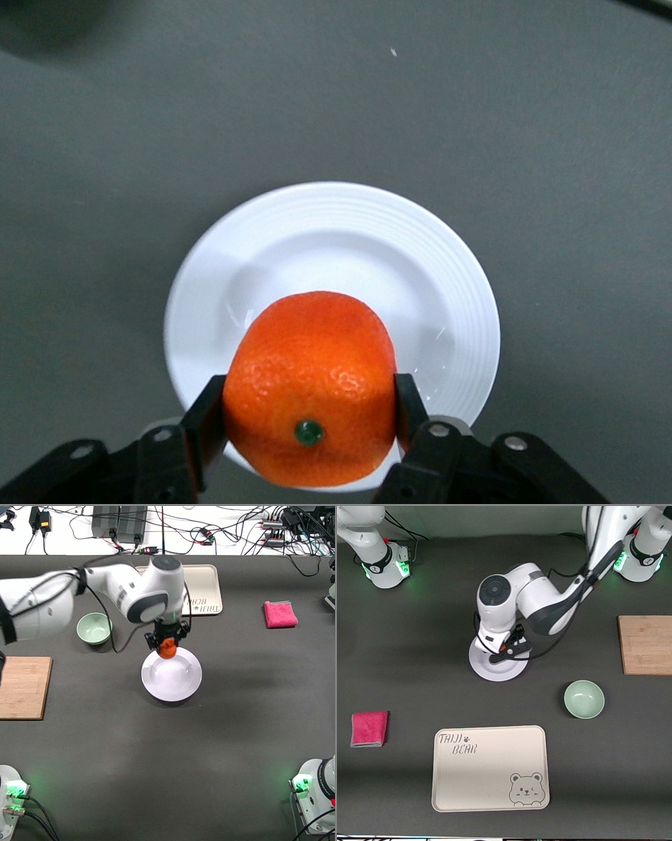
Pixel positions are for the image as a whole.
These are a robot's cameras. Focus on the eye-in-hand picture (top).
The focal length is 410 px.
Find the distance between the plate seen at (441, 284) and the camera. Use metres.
0.276 metres.
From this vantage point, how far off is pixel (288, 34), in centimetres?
26.4 centimetres.
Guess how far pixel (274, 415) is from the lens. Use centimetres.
12.9 centimetres.
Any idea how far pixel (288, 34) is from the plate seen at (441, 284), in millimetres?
193 millimetres.
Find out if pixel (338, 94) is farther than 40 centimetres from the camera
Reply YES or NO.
NO.
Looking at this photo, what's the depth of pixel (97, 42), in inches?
10.3 inches.
